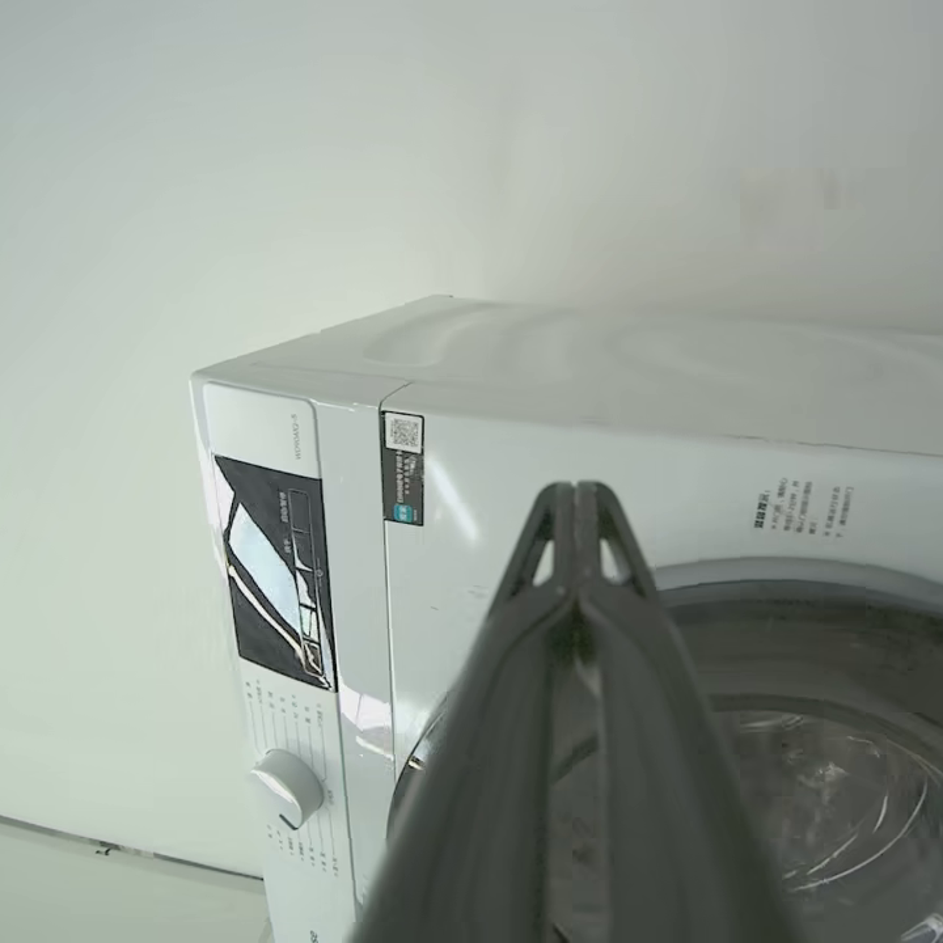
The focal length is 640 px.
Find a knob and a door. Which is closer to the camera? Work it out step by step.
Knob: at (283, 787), depth ≈ 45.8 cm
Door: at (914, 654), depth ≈ 31.5 cm
Depths: 31.5 < 45.8
Answer: door
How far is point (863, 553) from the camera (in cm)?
34.2
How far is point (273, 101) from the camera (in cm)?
90.4
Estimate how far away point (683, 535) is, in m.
0.352
